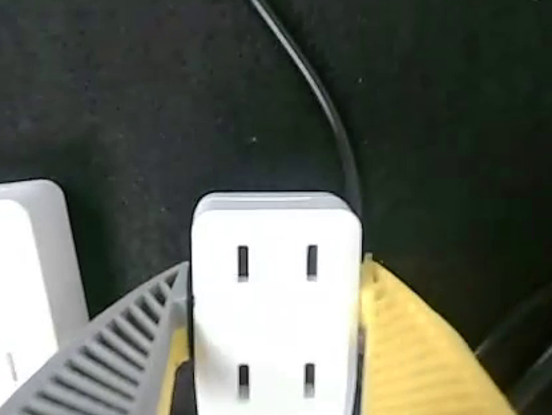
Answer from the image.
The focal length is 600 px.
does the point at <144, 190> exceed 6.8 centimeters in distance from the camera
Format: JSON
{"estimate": true}
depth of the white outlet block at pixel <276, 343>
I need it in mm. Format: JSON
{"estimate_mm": 115}
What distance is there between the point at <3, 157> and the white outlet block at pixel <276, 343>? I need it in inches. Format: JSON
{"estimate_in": 2.5}
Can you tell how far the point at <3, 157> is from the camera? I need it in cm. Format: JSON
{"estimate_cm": 11.4}
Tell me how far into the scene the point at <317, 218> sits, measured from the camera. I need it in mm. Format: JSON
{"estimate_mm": 108}
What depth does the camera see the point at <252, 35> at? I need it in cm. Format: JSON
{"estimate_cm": 10.9}
